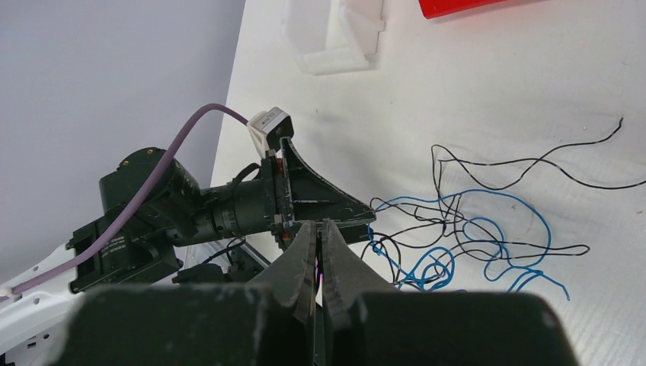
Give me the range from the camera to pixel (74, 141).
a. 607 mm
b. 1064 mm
a.
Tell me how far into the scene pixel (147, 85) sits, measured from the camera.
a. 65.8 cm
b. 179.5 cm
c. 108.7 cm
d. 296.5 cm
a.
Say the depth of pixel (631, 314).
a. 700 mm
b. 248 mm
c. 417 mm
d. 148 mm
b.
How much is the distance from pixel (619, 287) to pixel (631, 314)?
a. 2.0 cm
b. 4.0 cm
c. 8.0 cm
a.
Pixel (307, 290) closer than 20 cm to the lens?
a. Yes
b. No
a.
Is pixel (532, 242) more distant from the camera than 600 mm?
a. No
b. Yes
a.
